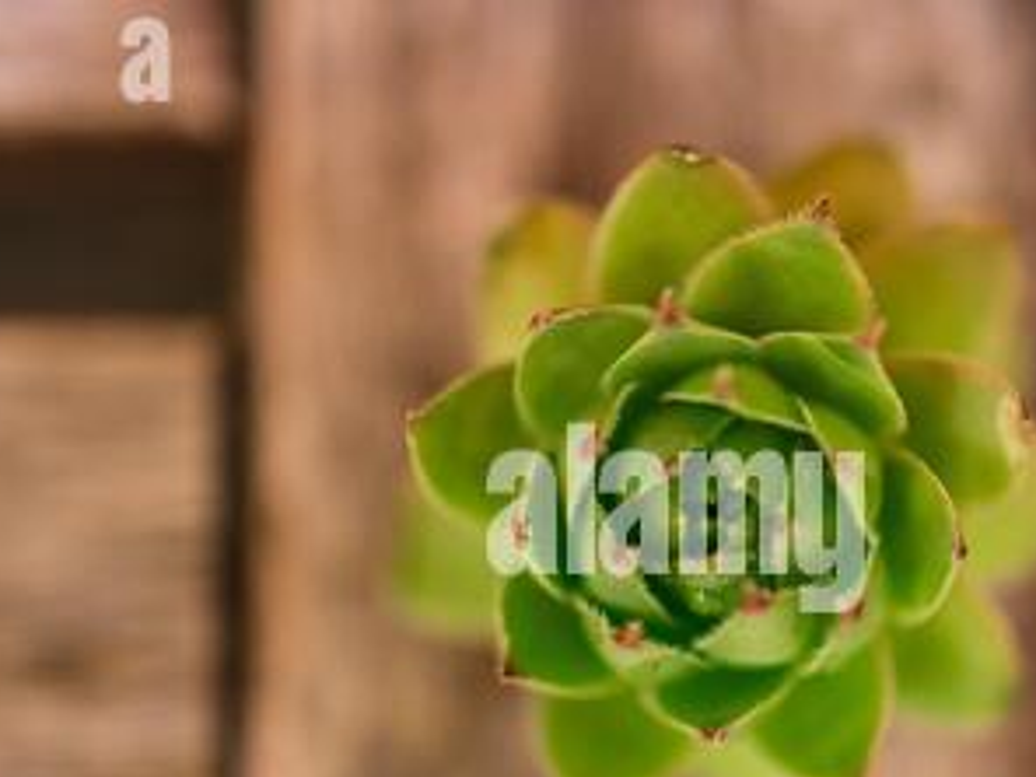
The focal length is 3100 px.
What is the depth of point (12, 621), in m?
0.310
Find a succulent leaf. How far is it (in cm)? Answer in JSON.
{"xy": [670, 222], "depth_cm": 26.4}
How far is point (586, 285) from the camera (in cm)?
27.3
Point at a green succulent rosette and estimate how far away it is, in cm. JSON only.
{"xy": [747, 379], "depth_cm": 25.7}
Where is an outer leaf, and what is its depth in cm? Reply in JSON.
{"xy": [782, 281], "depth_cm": 25.8}
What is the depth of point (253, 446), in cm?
31.0
